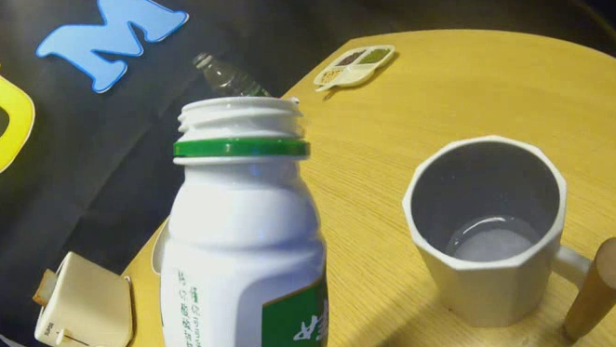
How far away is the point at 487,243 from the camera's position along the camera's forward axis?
177 mm

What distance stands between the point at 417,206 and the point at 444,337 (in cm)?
10.9

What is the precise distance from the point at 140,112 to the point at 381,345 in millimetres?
767

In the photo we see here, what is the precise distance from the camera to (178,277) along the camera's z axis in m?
0.071

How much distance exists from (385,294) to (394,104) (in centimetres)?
32.3

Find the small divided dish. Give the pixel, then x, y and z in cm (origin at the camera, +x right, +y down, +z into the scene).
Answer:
(354, 65), at (11.0, -27.7, 61.5)

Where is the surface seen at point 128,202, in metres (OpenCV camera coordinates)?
(-0.466, 0.067, 0.685)

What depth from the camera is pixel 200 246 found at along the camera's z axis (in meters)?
0.070

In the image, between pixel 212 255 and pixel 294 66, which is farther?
pixel 294 66

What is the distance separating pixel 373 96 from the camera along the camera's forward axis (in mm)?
486

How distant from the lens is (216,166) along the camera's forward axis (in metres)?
0.075

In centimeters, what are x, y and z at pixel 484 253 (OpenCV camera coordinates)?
(12.4, 5.3, 17.4)

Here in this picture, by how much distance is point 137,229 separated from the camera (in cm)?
70.4

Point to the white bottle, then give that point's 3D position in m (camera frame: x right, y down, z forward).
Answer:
(244, 274), at (-0.015, 0.028, 0.067)

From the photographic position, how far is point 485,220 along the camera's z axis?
7.01 inches

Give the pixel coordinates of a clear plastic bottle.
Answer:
(223, 75)

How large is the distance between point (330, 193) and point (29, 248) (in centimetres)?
80.0

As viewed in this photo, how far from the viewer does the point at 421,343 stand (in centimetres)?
15.8

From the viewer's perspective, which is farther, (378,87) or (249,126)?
(378,87)

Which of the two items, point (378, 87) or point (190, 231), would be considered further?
point (378, 87)
